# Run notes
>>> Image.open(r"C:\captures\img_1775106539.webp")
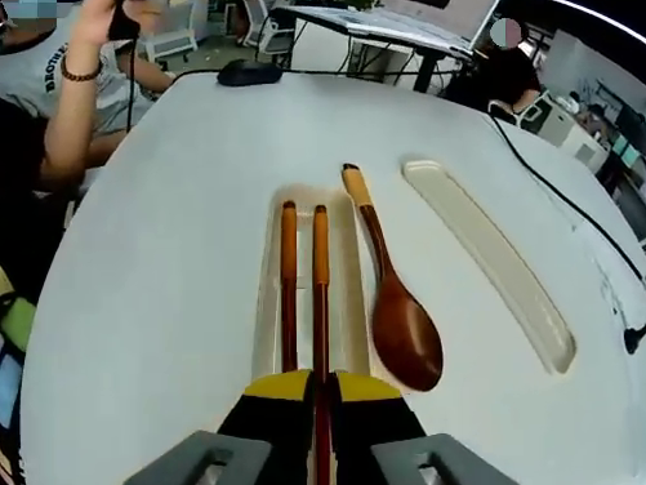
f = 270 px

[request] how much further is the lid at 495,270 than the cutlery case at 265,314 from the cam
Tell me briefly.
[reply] Roughly 4.7 centimeters.
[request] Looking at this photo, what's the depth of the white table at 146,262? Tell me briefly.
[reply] Maybe 14.5 centimeters.
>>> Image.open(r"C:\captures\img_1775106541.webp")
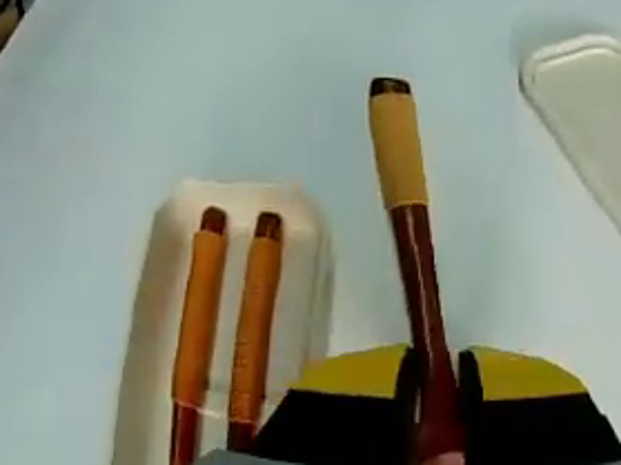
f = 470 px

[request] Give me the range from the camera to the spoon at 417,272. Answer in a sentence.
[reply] It's roughly 13.2 centimeters from the lens.
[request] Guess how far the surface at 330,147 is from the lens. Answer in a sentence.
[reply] It's about 16.2 centimeters away.
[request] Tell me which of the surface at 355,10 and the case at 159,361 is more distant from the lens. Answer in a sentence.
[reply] The surface at 355,10 is further.
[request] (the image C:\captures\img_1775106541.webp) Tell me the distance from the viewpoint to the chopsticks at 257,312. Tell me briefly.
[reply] 13.3 centimeters from the camera.
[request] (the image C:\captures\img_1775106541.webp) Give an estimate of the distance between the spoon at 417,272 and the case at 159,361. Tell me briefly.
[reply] About 8.5 centimeters, straight-line.
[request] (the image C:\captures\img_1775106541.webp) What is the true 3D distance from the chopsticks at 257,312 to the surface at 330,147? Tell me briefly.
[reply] Roughly 6.4 centimeters.
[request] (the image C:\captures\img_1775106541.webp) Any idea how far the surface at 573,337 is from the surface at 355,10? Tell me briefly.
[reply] Estimated: 16.0 centimeters.
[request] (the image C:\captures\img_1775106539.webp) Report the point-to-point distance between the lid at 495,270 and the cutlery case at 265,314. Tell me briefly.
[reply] Approximately 17.8 centimeters.
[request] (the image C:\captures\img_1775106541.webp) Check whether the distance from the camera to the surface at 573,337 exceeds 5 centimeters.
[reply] yes
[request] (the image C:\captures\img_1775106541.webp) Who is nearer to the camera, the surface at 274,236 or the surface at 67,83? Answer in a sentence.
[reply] The surface at 274,236 is closest.
